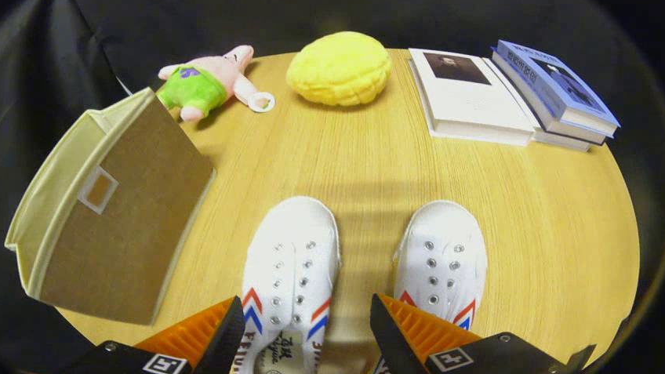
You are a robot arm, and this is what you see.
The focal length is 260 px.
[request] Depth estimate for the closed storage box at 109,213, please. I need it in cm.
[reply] About 17 cm.
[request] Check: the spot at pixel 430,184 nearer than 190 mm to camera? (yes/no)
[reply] no
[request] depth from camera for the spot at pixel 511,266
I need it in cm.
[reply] Around 21 cm.
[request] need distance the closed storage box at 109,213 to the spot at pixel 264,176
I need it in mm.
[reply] approx 201 mm
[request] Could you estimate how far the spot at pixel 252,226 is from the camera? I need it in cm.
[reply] 29 cm, roughly.
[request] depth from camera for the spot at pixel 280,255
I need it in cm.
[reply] Roughly 21 cm from the viewpoint.
